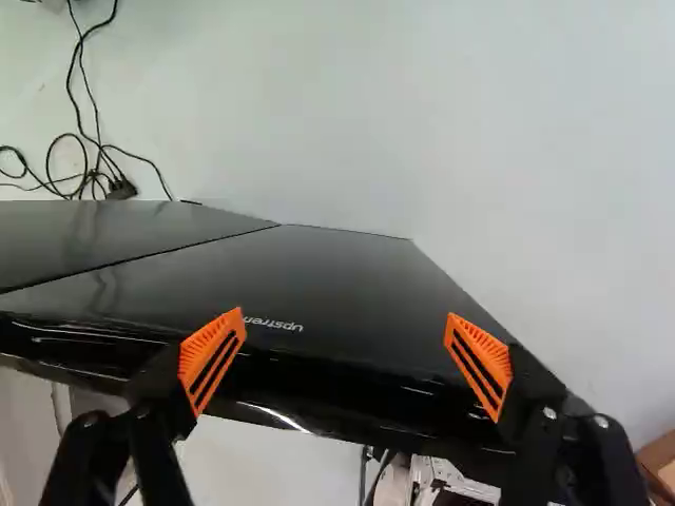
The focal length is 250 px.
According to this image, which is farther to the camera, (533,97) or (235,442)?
(235,442)

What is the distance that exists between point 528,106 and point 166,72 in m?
1.240

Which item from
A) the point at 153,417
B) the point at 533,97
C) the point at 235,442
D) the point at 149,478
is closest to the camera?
the point at 149,478

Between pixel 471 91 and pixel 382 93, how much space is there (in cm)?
28.8

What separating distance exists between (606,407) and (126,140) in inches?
84.93

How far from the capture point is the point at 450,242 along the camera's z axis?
90.4 cm

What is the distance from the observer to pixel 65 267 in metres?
0.263

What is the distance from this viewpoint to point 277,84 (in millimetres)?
849

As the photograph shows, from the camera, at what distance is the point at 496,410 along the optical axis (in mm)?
121

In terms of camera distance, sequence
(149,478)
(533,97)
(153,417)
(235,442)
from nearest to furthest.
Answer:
(149,478)
(153,417)
(533,97)
(235,442)

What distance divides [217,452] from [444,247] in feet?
4.459

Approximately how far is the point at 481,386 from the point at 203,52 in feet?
3.959

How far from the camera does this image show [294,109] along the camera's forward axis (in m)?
0.862

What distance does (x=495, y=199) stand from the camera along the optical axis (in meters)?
0.868

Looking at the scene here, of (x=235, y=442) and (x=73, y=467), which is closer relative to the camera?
(x=73, y=467)

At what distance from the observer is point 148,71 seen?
2.866 feet

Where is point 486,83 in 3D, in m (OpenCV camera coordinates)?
(0.448, -0.577, 0.795)

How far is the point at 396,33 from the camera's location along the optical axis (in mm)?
787

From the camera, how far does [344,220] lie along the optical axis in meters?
0.926

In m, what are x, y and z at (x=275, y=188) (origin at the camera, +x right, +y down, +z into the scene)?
(-0.262, -0.279, 0.929)

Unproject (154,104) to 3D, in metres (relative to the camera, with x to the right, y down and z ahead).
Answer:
(-0.699, -0.578, 0.898)

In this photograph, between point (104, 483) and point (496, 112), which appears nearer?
point (104, 483)

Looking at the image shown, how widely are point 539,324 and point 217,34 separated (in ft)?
5.009
